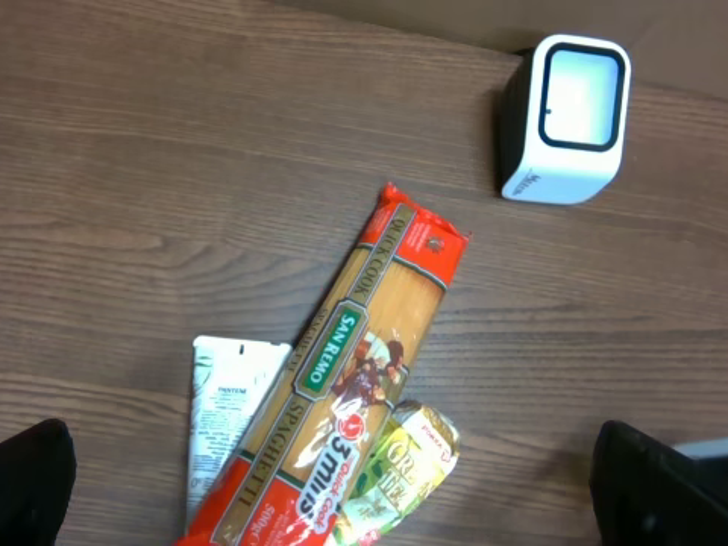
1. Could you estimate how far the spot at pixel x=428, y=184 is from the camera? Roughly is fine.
Approximately 459 millimetres.
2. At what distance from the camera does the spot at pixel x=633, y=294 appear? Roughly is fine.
The camera is 475 millimetres from the spot at pixel x=633, y=294.
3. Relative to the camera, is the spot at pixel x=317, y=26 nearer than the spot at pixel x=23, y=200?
No
